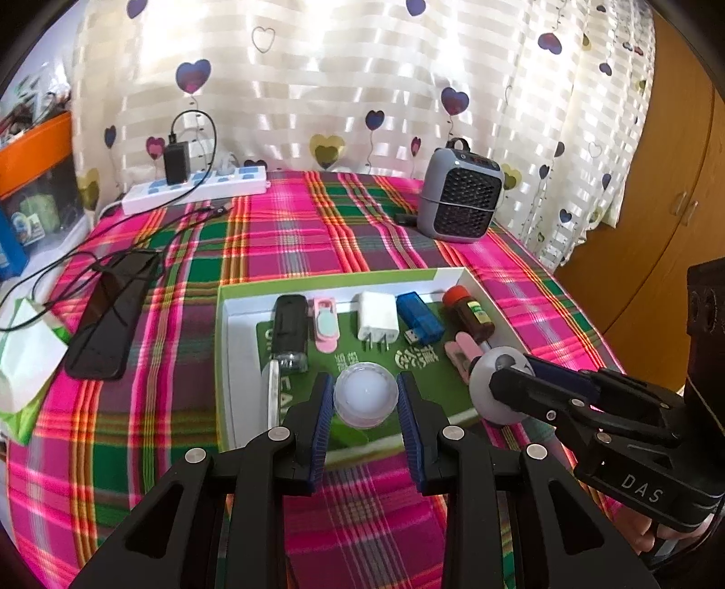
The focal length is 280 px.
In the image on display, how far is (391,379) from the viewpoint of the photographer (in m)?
0.12

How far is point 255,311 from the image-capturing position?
0.745ft

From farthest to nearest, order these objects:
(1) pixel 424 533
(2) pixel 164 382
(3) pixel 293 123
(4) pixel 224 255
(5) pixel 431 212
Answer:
(3) pixel 293 123 → (5) pixel 431 212 → (4) pixel 224 255 → (2) pixel 164 382 → (1) pixel 424 533

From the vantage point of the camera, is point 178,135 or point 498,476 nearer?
point 498,476

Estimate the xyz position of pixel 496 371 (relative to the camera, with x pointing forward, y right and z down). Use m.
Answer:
(0.128, 0.069, 0.032)

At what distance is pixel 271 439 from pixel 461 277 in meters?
0.26

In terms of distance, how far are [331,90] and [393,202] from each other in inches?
9.45

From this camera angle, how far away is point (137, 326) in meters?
0.19

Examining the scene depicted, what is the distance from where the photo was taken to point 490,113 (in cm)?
43.9

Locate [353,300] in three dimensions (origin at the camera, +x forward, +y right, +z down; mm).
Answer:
(252, -8, -7)

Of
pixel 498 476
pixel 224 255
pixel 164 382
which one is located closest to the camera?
pixel 498 476

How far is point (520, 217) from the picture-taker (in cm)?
69.3

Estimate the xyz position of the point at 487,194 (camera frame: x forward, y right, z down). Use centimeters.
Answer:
(32.7, 16.9, -15.3)

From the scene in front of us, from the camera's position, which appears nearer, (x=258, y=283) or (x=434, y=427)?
(x=434, y=427)

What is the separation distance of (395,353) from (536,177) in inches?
27.60

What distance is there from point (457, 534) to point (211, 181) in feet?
1.56

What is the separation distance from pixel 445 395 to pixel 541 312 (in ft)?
0.67

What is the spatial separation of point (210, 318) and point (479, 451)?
0.23 m

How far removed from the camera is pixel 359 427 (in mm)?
115

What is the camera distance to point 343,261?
303 millimetres

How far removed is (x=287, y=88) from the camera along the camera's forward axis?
354 mm

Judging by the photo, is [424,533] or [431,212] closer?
[424,533]

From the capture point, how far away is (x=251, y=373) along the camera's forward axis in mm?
190
